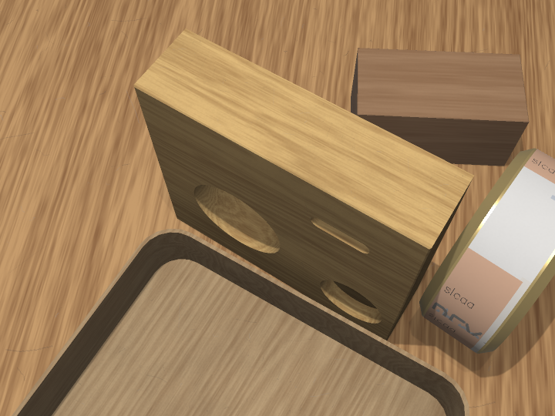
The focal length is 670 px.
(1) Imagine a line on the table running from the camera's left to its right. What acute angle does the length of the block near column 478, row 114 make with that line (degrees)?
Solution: 4 degrees.
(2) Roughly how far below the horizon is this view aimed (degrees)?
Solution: 63 degrees.
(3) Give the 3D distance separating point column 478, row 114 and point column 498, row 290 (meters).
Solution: 0.104 m.
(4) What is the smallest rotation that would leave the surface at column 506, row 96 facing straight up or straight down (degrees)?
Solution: 0 degrees.
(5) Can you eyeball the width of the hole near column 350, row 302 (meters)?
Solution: 0.031 m.
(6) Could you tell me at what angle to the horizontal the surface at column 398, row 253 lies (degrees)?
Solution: 90 degrees.
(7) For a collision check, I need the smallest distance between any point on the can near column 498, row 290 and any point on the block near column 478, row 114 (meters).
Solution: 0.025 m.
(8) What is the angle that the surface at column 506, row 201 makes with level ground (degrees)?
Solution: 8 degrees.
